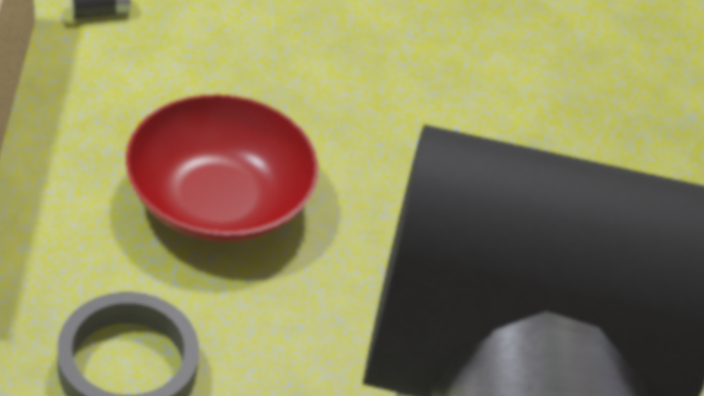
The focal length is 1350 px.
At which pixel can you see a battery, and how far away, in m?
(100,0), 1.133 m

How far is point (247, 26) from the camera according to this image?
116.9 centimetres

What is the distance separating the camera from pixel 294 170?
103.5cm

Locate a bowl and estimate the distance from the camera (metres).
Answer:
[221,167], 1.046 metres

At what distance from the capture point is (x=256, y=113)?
1053mm

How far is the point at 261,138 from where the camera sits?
105.5 centimetres
